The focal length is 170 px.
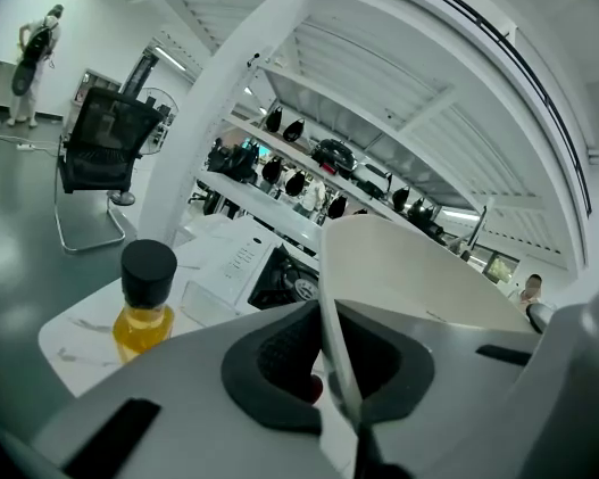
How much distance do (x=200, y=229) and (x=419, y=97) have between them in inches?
106.48

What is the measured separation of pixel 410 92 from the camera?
1.345 meters

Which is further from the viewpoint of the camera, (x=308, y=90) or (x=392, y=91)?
(x=392, y=91)

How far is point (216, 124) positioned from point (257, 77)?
3.529 metres

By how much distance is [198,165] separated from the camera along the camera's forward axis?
3.624ft

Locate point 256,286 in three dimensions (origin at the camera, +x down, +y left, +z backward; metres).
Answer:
(0.085, 0.078, -0.308)

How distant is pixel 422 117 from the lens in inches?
55.83

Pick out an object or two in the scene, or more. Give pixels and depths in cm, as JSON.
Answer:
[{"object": "black burner", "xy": [284, 280], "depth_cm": 36.8}]

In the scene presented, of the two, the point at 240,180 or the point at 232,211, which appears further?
the point at 232,211

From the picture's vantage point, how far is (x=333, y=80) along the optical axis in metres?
1.969

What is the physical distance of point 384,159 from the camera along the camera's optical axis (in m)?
1.332

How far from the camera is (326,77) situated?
199.1 cm

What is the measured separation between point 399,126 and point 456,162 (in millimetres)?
1128

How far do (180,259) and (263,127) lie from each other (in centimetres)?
158.0

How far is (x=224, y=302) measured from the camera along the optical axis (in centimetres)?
24.7

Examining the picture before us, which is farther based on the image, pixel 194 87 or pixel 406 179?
pixel 406 179

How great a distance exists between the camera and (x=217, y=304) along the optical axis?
24.9cm

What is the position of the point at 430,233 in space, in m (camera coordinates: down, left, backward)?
(-0.022, -0.946, -1.047)
